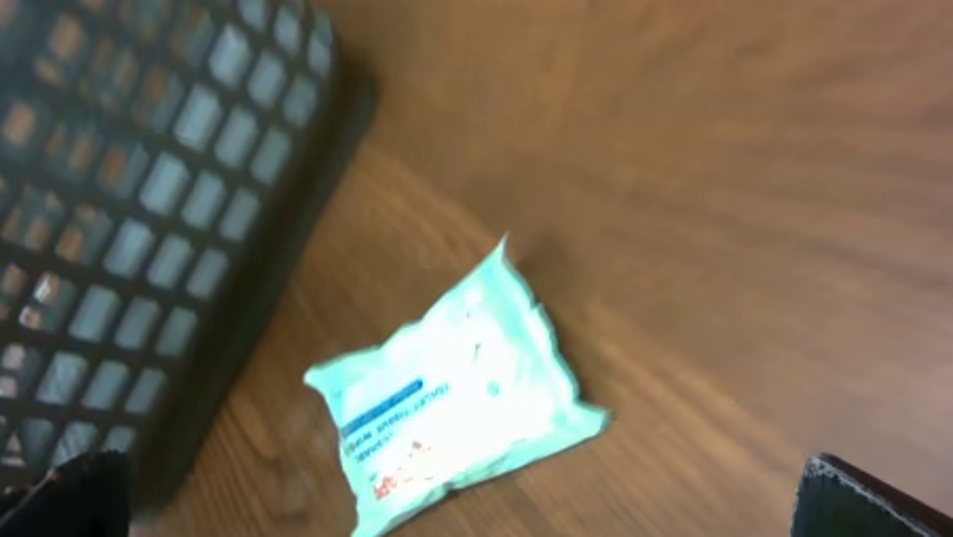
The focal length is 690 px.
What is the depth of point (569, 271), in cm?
28.1
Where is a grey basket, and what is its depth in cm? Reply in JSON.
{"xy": [68, 83], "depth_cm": 29.3}
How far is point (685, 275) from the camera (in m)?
0.25
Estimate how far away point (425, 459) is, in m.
0.26
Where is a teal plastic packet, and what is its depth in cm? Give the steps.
Location: (457, 409)
Endpoints: (393, 335), (480, 480)
Size in the image = √((480 - 393)² + (480 - 335)²) = 169 px
Physical size ≈ 6.7 cm
Distance from the camera = focal length × physical size / size in the image = 690 × 6.7 / 169 = 27.4 cm
